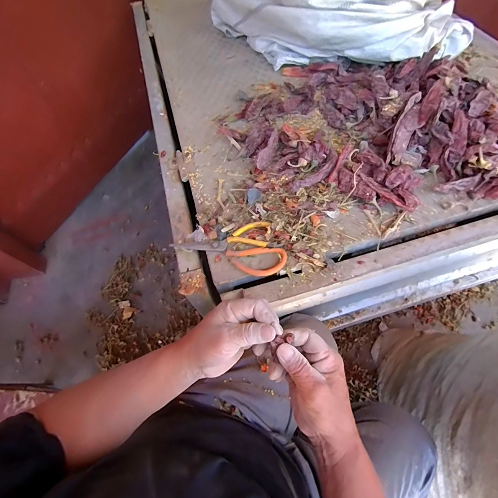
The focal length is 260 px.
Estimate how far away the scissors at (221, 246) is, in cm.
45.9
